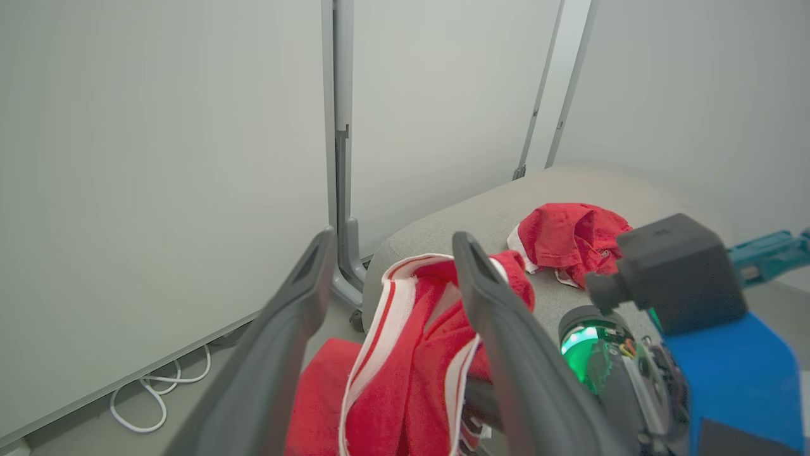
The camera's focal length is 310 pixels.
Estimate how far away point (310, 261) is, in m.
0.09
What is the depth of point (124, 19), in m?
0.41
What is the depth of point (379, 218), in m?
0.98
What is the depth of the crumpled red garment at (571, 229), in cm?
46.7
